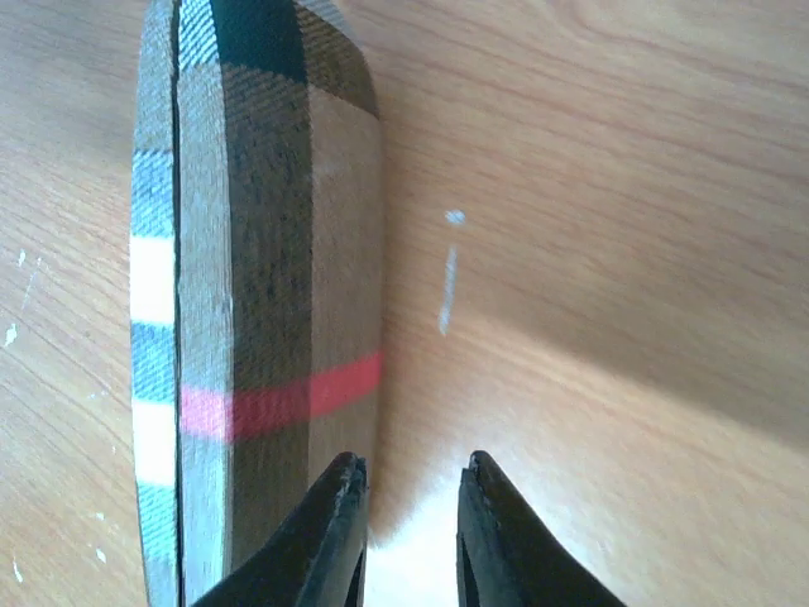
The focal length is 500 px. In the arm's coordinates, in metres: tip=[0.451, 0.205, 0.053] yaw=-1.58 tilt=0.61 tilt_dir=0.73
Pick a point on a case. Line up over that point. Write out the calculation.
Case: at (281, 304)
Spot straight below the gripper: (478, 416)
Gap right in the picture ≈ -0.025 m
Gap up in the picture ≈ 0.032 m
Picture right, in the arm's axes = (cos(yaw), sin(yaw)) = (cos(-1.58), sin(-1.58)) = (-0.009, -1.000)
Picture up, in the arm's axes = (-sin(yaw), cos(yaw)) = (1.000, -0.009)
Move = gap right × picture right + gap up × picture up = -0.025 × (-0.009, -1.000) + 0.032 × (1.000, -0.009) = (0.032, 0.025) m
Goal = tip + move = (0.451, 0.205) + (0.032, 0.025) = (0.483, 0.230) m
Distance to move = √(0.032² + 0.025²) = 0.041 m
Lined up before the move (within 0.02 m)? 0.041 ≥ 0.02, so no
